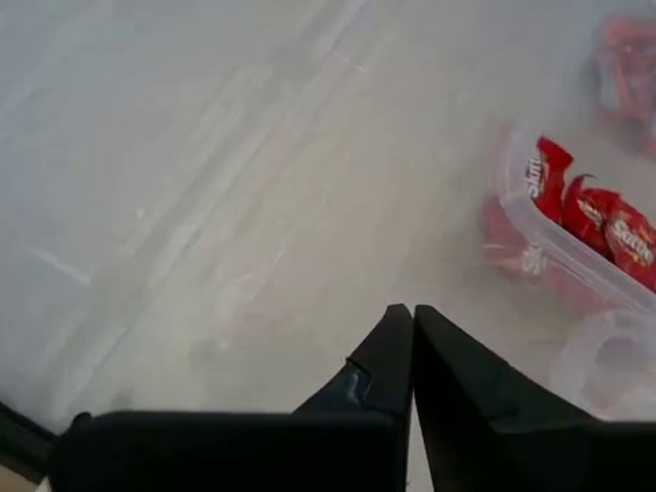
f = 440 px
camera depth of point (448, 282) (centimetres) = 36
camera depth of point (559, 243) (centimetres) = 37
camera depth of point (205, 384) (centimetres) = 31
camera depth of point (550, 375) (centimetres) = 36
